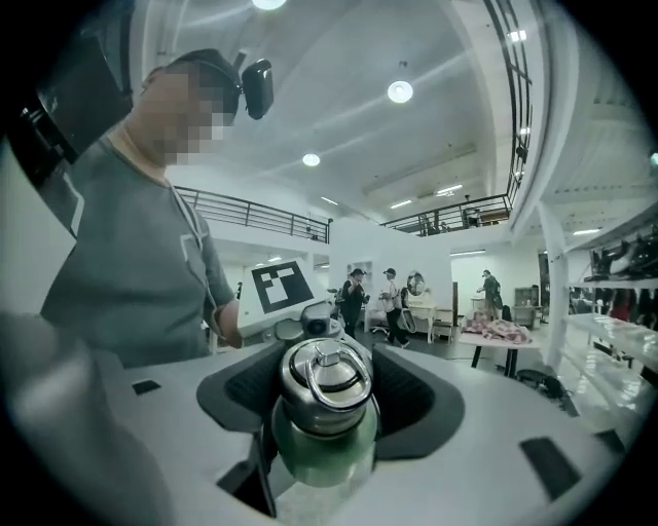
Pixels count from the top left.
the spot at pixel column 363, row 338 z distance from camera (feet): 11
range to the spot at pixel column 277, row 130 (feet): 11
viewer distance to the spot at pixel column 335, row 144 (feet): 13
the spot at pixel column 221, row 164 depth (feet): 12
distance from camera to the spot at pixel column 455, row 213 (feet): 14
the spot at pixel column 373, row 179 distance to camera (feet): 19
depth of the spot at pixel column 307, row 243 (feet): 18
